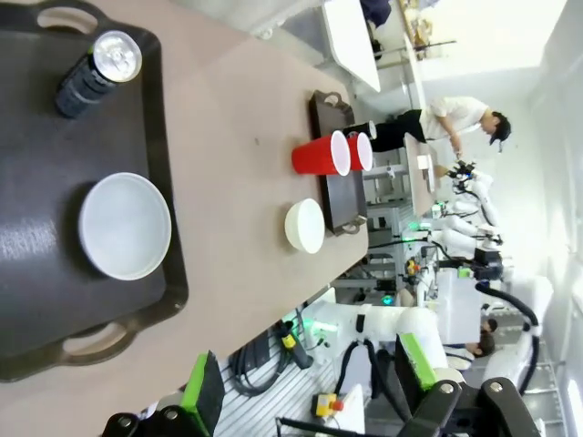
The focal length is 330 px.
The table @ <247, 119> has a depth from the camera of 60.9 centimeters.
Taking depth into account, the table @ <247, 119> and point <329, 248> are 43.8 centimeters apart.
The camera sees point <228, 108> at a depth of 56.7 centimeters.
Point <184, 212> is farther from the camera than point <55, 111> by 18.5 centimeters.
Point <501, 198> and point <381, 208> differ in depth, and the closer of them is point <381, 208>.
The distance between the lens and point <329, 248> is 89.7 centimeters.
